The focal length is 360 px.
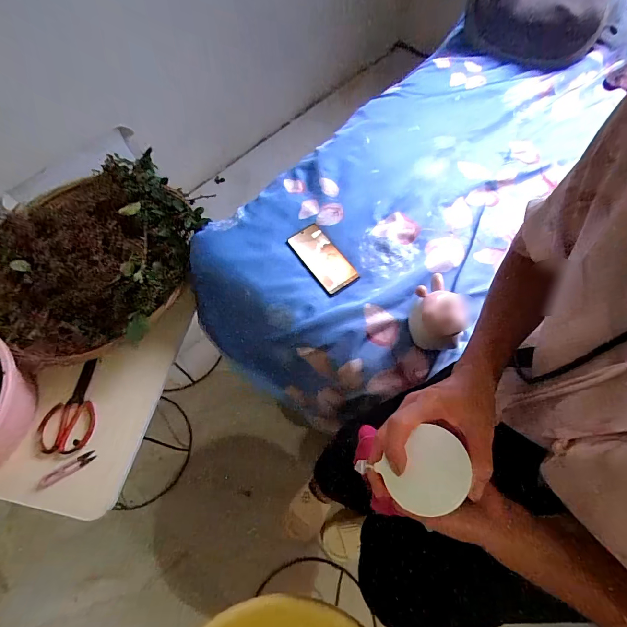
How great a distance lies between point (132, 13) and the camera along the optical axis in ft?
3.795

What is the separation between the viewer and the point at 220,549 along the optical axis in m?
1.013

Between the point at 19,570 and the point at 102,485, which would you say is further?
the point at 19,570

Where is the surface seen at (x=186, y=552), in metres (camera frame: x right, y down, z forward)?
(-0.355, 0.678, 0.998)

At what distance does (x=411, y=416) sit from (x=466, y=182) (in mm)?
667

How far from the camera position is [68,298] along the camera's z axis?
29.53 inches

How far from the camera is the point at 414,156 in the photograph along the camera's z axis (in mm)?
851

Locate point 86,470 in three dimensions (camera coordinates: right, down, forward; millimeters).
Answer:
(-435, 307, 705)

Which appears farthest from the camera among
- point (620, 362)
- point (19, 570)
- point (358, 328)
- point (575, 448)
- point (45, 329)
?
point (19, 570)

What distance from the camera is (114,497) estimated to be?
703 mm

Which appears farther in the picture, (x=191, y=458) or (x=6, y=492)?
(x=191, y=458)

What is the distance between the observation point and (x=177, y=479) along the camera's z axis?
3.630 feet

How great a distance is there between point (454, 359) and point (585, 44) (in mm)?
958

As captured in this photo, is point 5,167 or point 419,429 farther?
point 5,167

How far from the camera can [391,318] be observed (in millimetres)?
661

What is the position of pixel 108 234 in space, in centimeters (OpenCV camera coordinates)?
(-44.0, -16.7, 82.0)

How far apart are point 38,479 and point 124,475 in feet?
0.488

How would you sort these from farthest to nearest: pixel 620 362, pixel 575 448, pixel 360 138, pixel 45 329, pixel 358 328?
pixel 360 138 > pixel 45 329 > pixel 358 328 > pixel 575 448 > pixel 620 362

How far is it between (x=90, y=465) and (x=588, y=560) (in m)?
0.803

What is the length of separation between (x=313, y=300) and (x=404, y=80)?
0.695m

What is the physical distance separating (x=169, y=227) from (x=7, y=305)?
33.9cm

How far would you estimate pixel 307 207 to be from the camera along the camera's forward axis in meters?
0.781

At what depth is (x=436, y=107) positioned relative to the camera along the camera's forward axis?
3.019 ft
